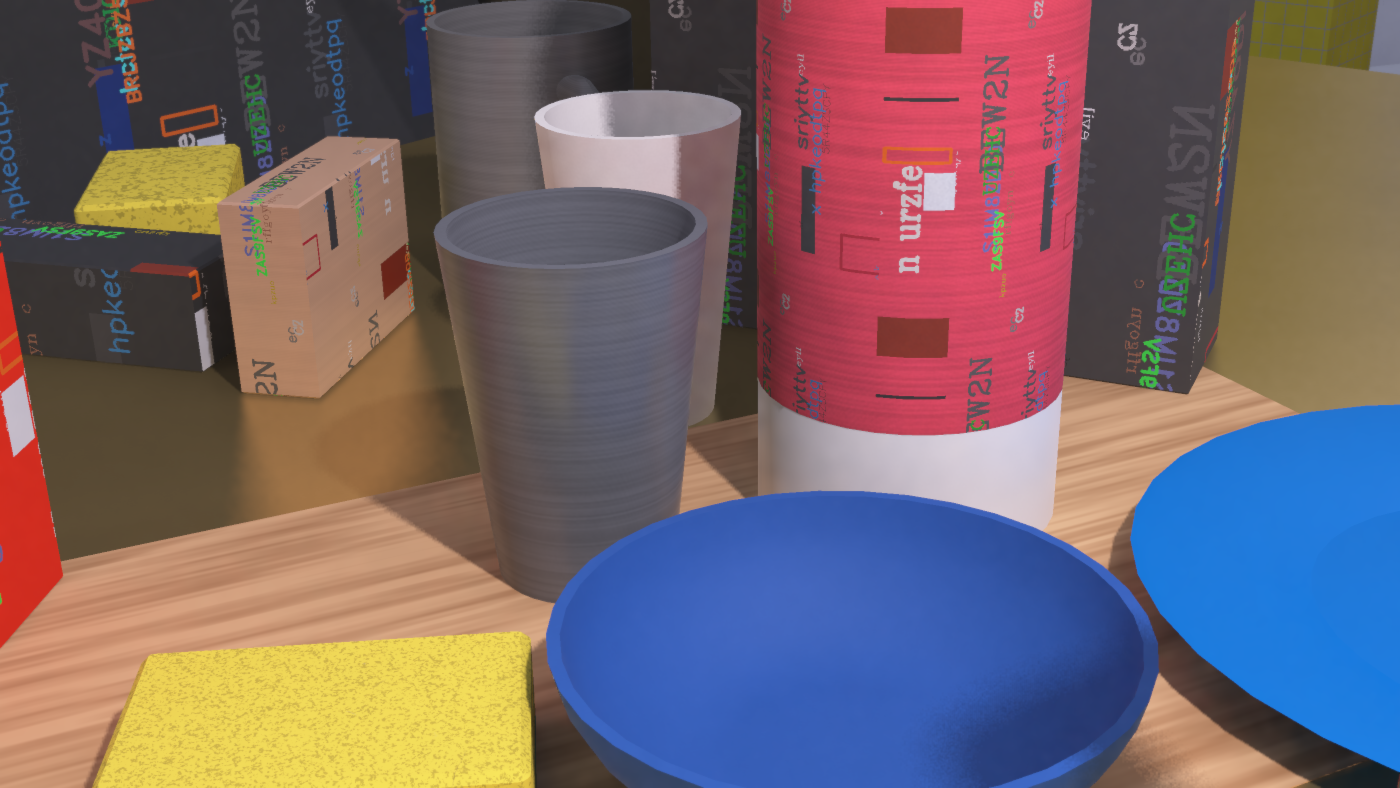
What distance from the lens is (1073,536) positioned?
0.477 m

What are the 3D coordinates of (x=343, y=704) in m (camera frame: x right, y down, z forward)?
(-0.077, 0.067, 0.360)

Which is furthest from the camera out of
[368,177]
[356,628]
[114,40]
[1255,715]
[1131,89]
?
[114,40]

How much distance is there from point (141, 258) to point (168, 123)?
35.8cm

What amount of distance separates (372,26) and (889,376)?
0.675 meters

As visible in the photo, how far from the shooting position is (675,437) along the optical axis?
439mm

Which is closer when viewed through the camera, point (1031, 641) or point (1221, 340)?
point (1031, 641)

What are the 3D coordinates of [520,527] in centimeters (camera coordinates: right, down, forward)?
(-4.7, 3.5, 44.0)

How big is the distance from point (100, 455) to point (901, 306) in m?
0.271

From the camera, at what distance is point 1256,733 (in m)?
0.387

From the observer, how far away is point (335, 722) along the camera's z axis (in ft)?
1.162

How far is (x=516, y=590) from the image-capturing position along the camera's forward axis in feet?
1.489

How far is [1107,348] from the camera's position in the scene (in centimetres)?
57.5

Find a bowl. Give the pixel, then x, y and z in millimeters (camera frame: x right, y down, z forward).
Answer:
(850, 649), at (37, 63, 412)

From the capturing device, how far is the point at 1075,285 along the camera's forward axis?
0.572 meters

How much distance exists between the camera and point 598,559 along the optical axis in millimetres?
393

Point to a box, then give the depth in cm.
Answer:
(316,264), 56.8 cm

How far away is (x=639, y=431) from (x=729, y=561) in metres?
0.040

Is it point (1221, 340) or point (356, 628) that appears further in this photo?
point (1221, 340)
